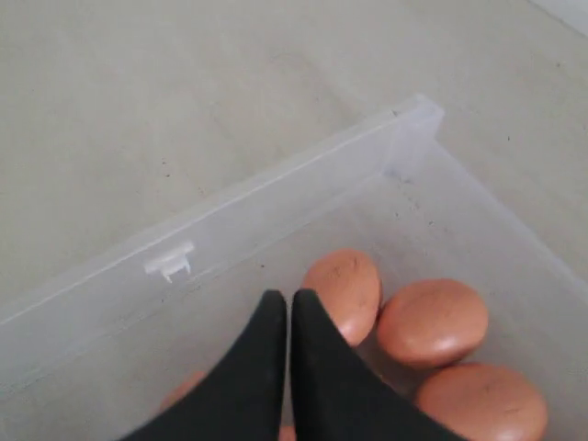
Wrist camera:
Prompt: what is distance between the surface at (490, 361) and the eggs at (432, 321)
Roughly is fine.
Response: 6 cm

Prompt: Taking depth into account, what's the distance between the surface at (206, 390) and the surface at (207, 128)? Roughly is fine.
Response: 30 cm

Prompt: quick check: the surface at (206, 390) or the surface at (490, 361) closer to cam?
Response: the surface at (206, 390)

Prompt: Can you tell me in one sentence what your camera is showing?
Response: My dark gripper is over a whitish, see-through plastic bin with several orange-pink, egg-shaped objects in it, on a plain beige surface.

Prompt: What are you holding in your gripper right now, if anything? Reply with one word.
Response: Nothing

Prompt: Who is nearer to the camera, the surface at (207, 128) or the eggs at (432, 321)?
Response: the eggs at (432, 321)

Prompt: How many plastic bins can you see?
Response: Just one

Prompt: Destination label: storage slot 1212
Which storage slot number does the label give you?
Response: Slot 1212

